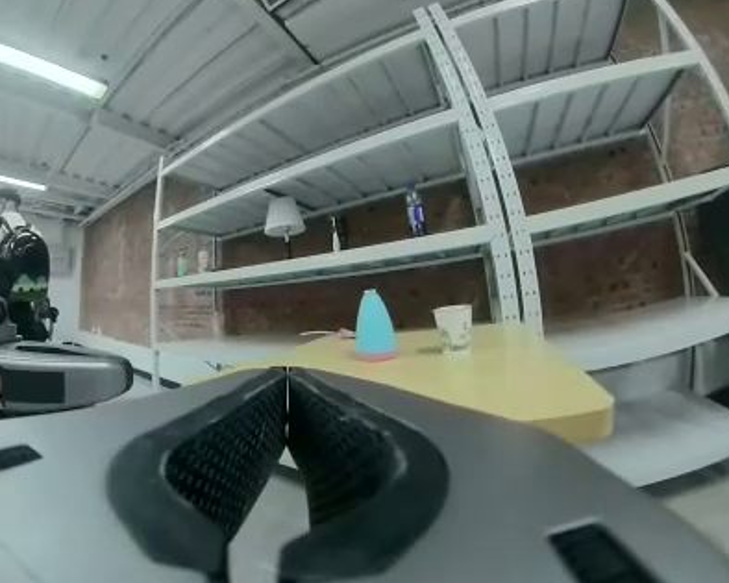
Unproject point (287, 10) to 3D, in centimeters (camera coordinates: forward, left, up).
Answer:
(115.1, 37.6, 174.0)

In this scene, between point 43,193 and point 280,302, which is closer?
point 280,302

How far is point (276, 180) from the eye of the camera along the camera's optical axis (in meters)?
1.133

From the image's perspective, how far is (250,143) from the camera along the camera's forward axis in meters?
1.438

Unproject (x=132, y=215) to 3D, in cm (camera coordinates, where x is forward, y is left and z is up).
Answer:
(284.9, 312.5, 92.2)

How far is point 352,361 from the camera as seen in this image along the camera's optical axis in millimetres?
605

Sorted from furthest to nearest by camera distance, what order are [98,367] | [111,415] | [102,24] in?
1. [102,24]
2. [98,367]
3. [111,415]

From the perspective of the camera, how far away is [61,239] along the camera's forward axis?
3311 mm

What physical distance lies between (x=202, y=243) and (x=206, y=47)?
172.3 cm

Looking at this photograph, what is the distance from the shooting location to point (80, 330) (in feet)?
11.810

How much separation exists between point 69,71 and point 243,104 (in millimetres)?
1434

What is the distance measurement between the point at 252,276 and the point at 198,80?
2.102 meters

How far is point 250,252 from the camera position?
6.599ft

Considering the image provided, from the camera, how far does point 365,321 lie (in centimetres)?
58.9

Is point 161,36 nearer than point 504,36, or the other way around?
point 504,36

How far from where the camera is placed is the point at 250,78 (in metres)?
1.894

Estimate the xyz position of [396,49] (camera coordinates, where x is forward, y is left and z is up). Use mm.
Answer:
(903, -193, 969)

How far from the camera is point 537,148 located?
4.060ft

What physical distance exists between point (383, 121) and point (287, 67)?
1.245 metres

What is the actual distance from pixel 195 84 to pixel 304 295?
2173 millimetres

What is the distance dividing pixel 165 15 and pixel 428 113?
1.950 metres

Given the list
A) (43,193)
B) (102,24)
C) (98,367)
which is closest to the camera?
(98,367)

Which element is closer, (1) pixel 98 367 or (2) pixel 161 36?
(1) pixel 98 367
